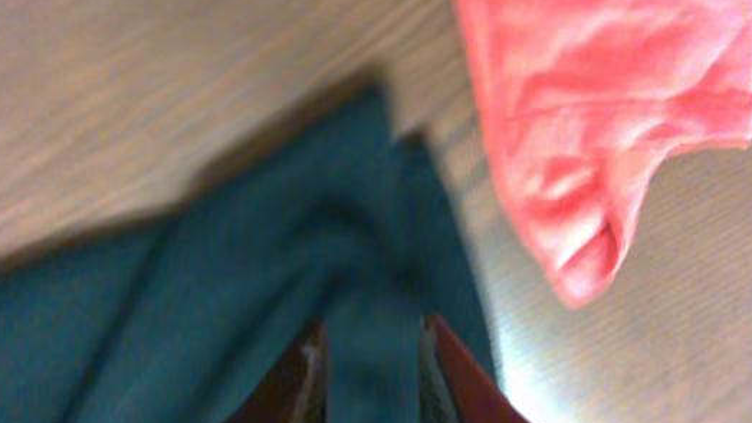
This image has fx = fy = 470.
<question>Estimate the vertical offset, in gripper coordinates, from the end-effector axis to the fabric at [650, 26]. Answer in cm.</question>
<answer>The up/down offset of the fabric at [650, 26] from the tool axis, in the end effector's frame, is 5.1cm up.</answer>
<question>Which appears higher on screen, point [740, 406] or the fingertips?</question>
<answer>In the frame, the fingertips appear higher than point [740, 406].</answer>
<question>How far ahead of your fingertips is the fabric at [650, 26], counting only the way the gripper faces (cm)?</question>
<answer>In the gripper's forward direction, the gap from the tips to the fabric at [650, 26] measures 11.9cm.</answer>
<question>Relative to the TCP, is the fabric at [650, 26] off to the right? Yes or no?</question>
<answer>yes</answer>
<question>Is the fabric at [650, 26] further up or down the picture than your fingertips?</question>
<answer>In the picture, the fabric at [650, 26] appears further up.</answer>
